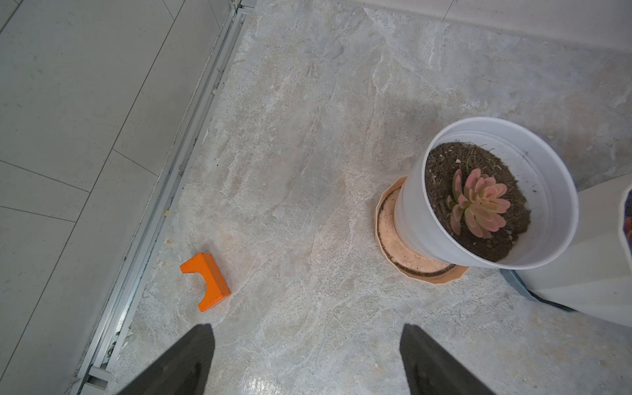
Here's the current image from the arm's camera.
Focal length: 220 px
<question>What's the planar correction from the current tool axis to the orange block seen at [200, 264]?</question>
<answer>12.7 cm to the left, 8.8 cm down</answer>
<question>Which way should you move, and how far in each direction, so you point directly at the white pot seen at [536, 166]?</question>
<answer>21.9 cm to the right, 2.6 cm up</answer>
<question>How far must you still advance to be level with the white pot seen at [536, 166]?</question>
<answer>Around 14.1 cm</answer>
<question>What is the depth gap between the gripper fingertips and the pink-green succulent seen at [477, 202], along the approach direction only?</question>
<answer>Around 12.5 cm</answer>
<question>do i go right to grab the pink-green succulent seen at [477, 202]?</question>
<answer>Yes</answer>
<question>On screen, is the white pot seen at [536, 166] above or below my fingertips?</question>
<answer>Above</answer>
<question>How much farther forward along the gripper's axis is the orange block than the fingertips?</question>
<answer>Around 14.6 cm</answer>
